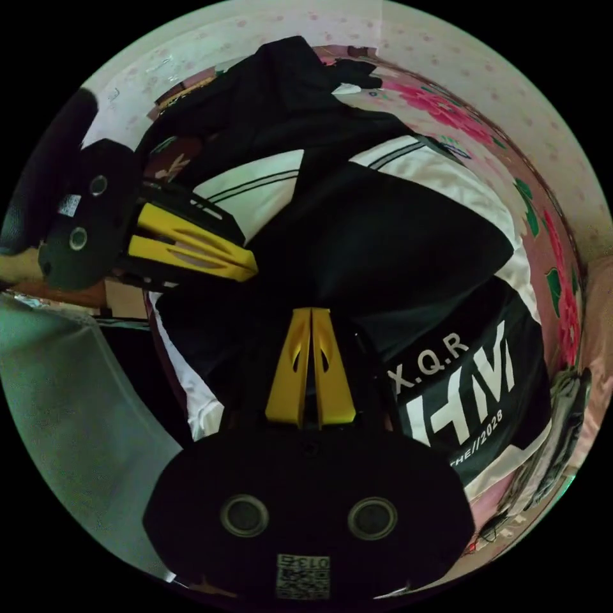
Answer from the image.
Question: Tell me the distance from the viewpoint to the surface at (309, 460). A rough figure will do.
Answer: 4 centimetres

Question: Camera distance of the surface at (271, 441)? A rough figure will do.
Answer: 5 centimetres

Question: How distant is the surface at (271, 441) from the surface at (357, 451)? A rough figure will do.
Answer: 3 centimetres

